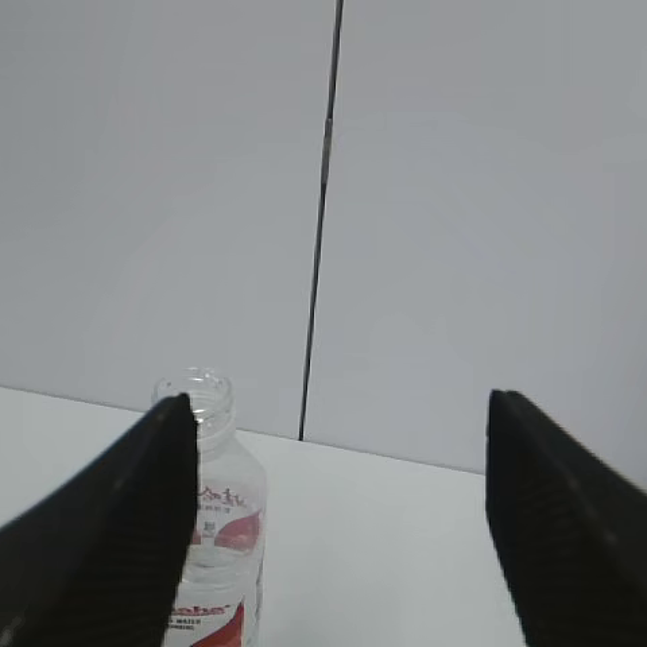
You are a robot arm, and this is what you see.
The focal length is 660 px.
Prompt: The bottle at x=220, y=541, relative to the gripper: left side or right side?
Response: Left.

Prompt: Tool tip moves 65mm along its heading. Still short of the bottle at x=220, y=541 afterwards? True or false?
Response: True.

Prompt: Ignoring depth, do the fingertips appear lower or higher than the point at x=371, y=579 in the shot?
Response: Higher.

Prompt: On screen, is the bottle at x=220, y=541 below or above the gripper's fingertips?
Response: Below.

